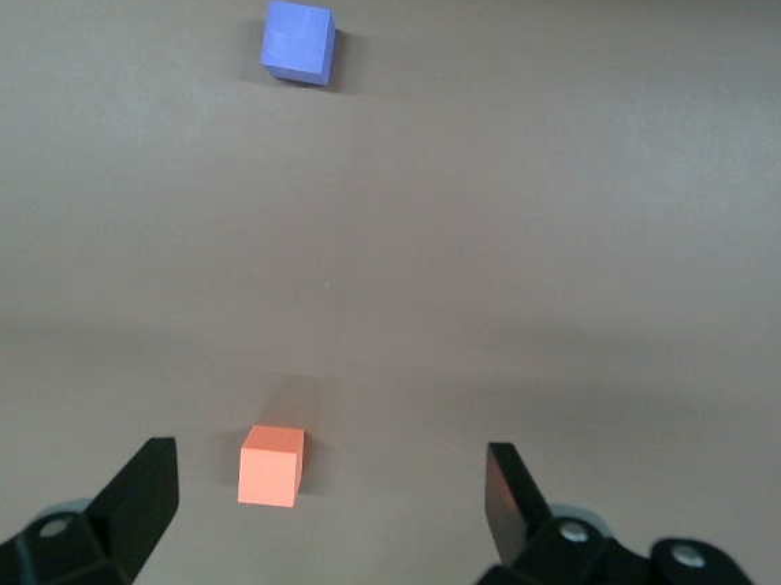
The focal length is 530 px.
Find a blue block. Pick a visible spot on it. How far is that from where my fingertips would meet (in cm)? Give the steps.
Where the fingertips would meet: pixel (336, 451), depth ≈ 16.4 cm
Blue block: pixel (300, 32), depth ≈ 50.5 cm
Ahead = object depth - fingertip depth = 50.5 - 16.4 = 34.1 cm
Right of the fingertips ≈ -5.7 cm
Down from the fingertips ≈ -27.7 cm
Distance = √(ahead² + right² + down²) = √(34.1² + (-5.7)² + (-27.7)²) = 44.3 cm
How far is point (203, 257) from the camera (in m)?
0.594
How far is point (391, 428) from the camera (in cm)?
62.0
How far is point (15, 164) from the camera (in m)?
0.581
